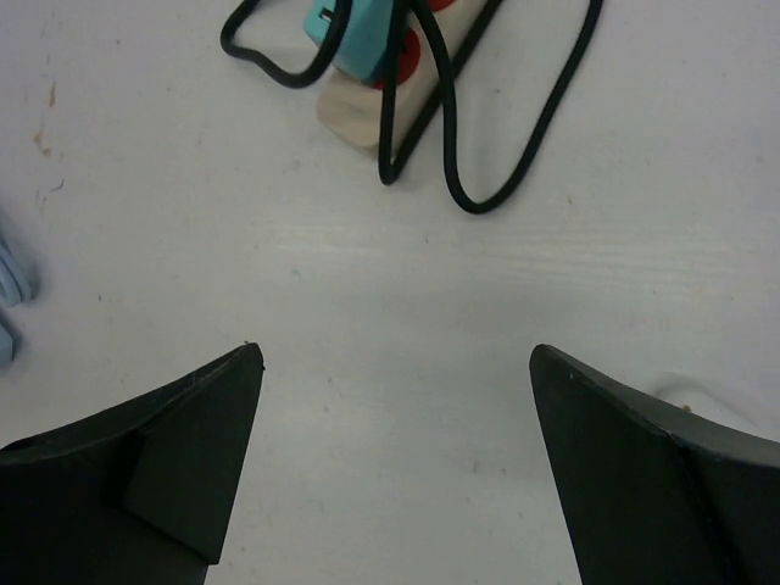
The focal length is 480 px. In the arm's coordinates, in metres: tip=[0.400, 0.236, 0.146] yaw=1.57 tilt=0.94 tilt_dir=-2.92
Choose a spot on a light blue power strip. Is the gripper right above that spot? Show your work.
Light blue power strip: at (363, 43)
Where the gripper would land: (463, 339)
Gap right in the image ≈ -0.034 m
Gap up in the image ≈ 0.139 m
Image right, in the arm's axes = (cos(yaw), sin(yaw)) = (cos(1.57), sin(1.57)) = (0.001, 1.000)
Image up, in the arm's axes = (-sin(yaw), cos(yaw)) = (-1.000, 0.001)
Move = gap right · image right + gap up · image up = -0.034 · (0.001, 1.000) + 0.139 · (-1.000, 0.001) = (-0.139, -0.034) m
Goal = tip + move = (0.400, 0.236) + (-0.139, -0.034) = (0.261, 0.202) m
Distance to move = √((-0.139)² + (-0.034)²) = 0.143 m
Lined up (within 0.02 m)? 0.143 ≥ 0.02, so no
